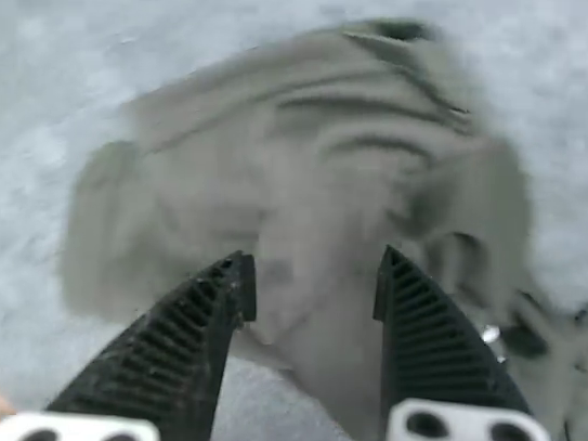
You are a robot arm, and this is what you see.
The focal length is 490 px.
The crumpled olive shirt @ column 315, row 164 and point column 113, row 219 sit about 0.08 meters from each other.
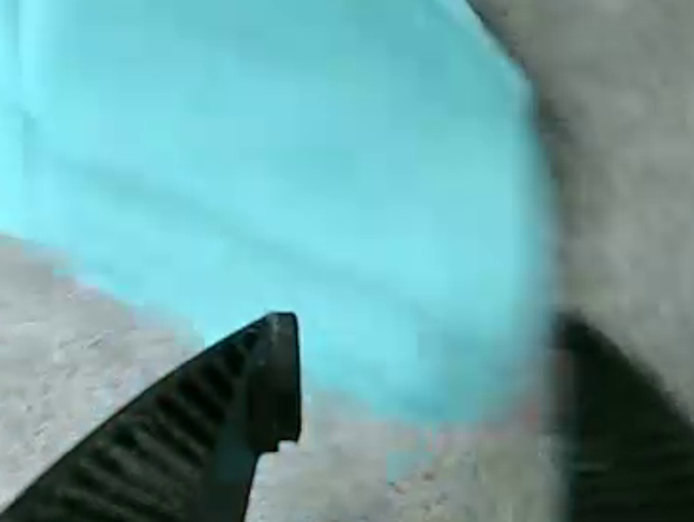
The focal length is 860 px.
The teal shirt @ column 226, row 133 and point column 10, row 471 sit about 0.12 meters from each other.
